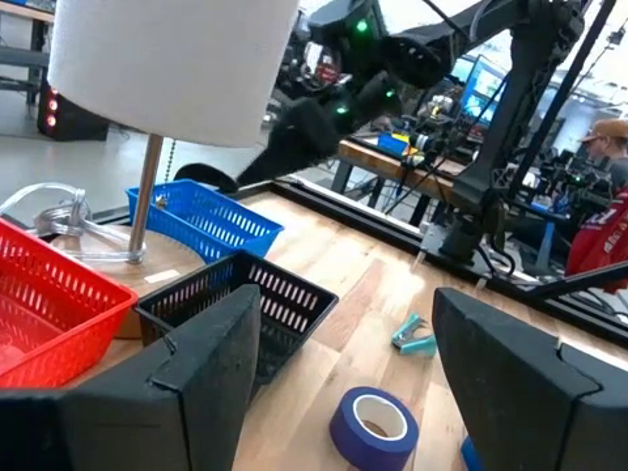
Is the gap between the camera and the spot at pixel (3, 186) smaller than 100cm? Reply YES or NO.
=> NO
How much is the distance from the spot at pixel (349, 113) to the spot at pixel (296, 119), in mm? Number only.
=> 79
